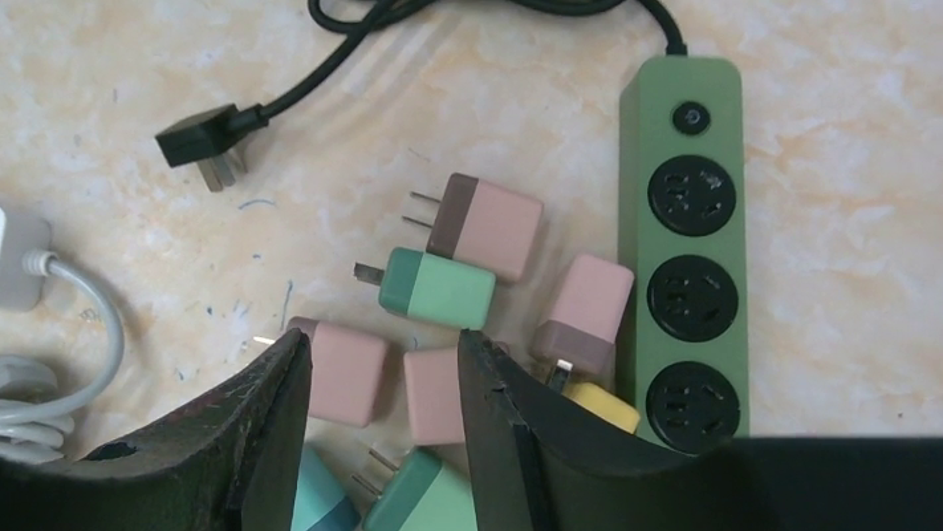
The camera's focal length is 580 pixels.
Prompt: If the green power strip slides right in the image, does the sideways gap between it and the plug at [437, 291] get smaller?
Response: No

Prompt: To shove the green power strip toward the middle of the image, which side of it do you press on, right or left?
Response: Right

